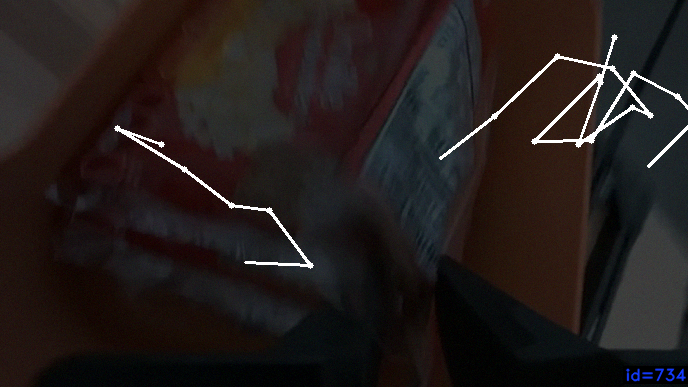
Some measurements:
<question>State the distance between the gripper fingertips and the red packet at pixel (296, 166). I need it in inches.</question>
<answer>2 inches</answer>
